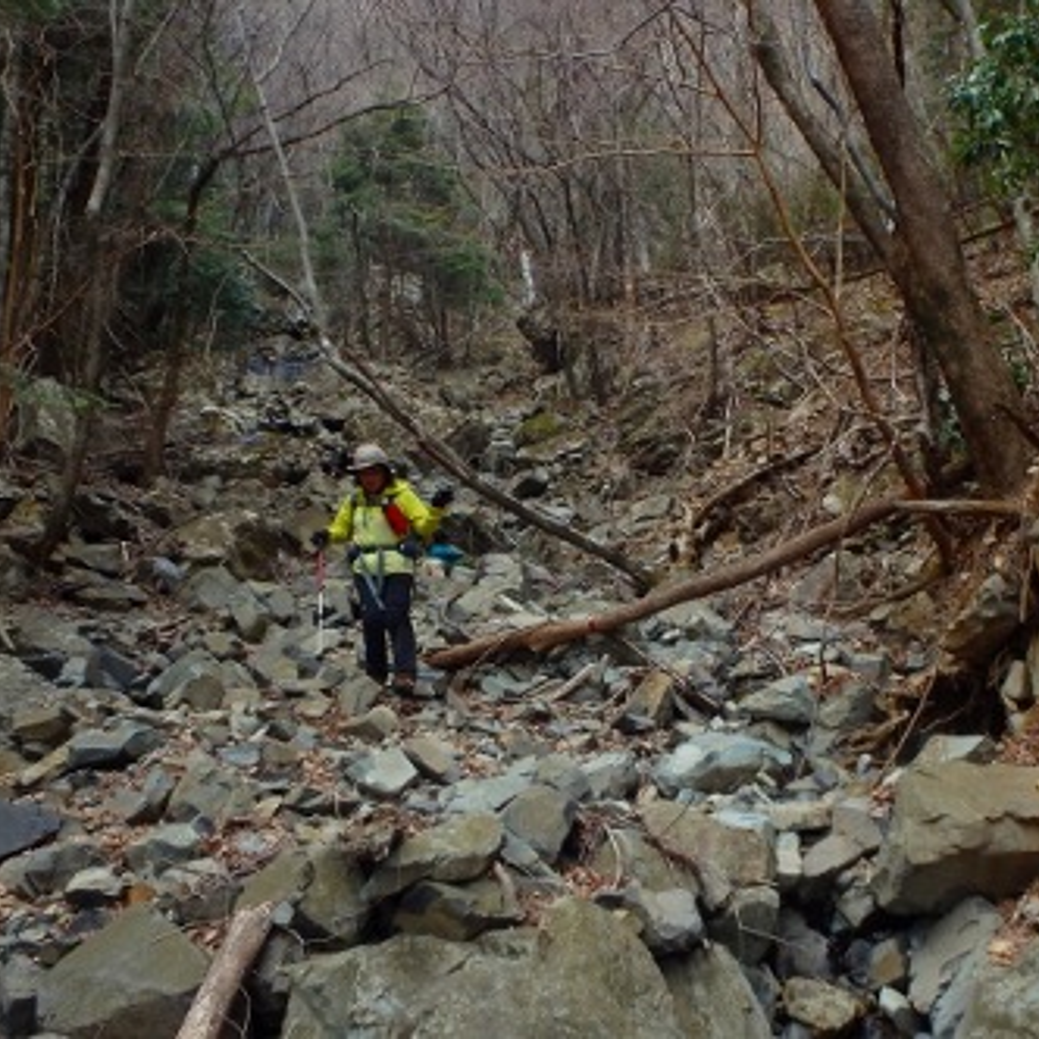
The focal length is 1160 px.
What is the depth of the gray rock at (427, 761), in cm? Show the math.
Edge pixels: (403, 752), (455, 752)
True span ~ 26.9 cm
Span in pixels = 455 - 403 = 52 px
Depth = focal length * true span / span in pixels = 1160 * 26.9 / 52 = 600.1 cm
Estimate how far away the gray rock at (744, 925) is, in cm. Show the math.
Edge pixels: (776, 890), (729, 950)
True span ~ 30.9 cm
Span in pixels = sqrt((776 - 729)**2 + (950 - 890)**2) = 76 px
Depth = focal length * true span / span in pixels = 1160 * 30.9 / 76 = 471.6 cm
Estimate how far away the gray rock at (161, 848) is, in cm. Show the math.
Edge pixels: (127, 861), (205, 831)
True span ~ 35.2 cm
Span in pixels = sqrt((205 - 127)**2 + (861 - 831)**2) = 84 px
Depth = focal length * true span / span in pixels = 1160 * 35.2 / 84 = 486.1 cm
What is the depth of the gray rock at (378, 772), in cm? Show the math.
Edge pixels: (346, 772), (419, 772)
True span ~ 36.4 cm
Span in pixels = 419 - 346 = 73 px
Depth = focal length * true span / span in pixels = 1160 * 36.4 / 73 = 578.4 cm
